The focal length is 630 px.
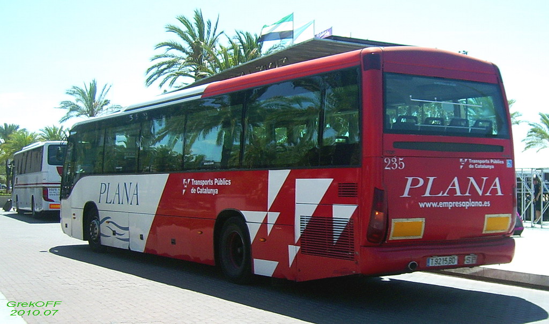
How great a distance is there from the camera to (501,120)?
8.94m

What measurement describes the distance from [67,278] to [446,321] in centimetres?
678

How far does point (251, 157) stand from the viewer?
10047mm

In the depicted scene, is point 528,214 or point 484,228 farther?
point 528,214

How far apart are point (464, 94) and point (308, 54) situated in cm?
919

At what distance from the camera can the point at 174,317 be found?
7.82 meters

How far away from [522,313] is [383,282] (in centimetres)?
313

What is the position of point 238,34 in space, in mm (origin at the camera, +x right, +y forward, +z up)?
(-1773, 30906, 6265)

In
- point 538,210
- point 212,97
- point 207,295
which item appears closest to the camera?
point 207,295

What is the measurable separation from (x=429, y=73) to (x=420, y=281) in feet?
13.4

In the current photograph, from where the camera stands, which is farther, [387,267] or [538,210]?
[538,210]

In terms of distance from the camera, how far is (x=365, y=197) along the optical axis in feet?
25.7

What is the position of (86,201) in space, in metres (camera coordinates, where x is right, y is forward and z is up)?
(-4.68, 15.66, -0.99)

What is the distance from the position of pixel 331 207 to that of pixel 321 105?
1431 millimetres

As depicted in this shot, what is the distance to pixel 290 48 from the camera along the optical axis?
16.4 meters

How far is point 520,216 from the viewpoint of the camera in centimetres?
2058

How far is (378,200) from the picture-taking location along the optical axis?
7.76m

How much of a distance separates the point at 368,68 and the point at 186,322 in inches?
152

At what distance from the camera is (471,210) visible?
8398mm

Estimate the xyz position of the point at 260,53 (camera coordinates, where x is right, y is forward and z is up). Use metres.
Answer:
(-0.67, 30.75, 5.29)

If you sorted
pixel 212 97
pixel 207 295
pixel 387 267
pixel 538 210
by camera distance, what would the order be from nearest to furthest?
pixel 387 267 → pixel 207 295 → pixel 212 97 → pixel 538 210

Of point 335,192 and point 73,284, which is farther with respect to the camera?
point 73,284

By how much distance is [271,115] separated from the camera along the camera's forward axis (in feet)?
31.9
